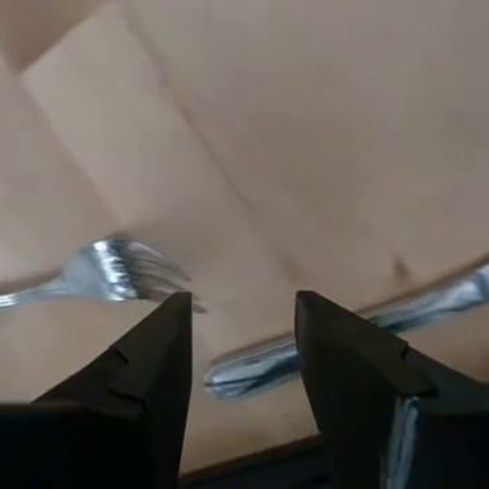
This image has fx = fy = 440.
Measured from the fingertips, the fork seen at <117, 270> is 9 centimetres away.
